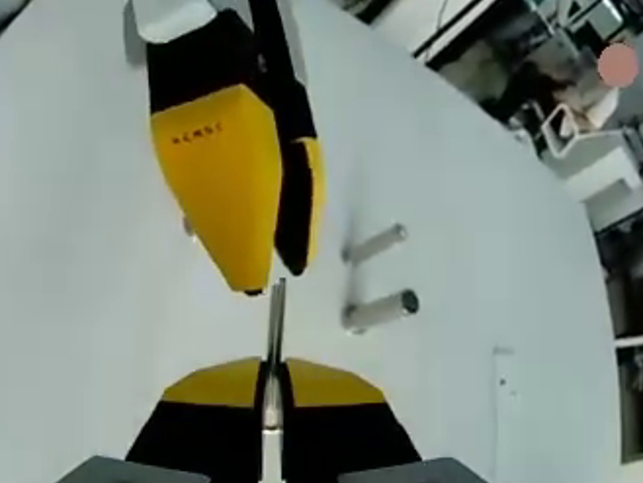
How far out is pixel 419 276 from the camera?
411 mm

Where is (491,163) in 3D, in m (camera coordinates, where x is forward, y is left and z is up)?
(0.632, -0.282, 0.117)

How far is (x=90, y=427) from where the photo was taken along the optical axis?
0.635 ft

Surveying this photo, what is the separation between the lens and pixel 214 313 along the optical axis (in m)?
0.268

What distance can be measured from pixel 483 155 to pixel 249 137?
24.02 inches

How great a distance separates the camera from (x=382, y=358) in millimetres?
344

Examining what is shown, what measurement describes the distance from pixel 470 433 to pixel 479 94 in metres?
3.061

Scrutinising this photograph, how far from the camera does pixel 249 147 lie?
9.0 centimetres

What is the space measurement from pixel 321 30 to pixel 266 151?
0.454 meters

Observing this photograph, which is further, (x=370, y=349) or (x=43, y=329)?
(x=370, y=349)

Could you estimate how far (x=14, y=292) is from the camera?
0.624 feet

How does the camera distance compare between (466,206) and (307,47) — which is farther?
(466,206)

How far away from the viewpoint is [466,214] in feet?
1.688

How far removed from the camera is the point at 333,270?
1.131 ft

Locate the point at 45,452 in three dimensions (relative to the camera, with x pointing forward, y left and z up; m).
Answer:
(0.171, 0.143, -0.127)

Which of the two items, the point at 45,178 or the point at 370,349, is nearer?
the point at 45,178

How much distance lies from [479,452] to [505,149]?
523 millimetres
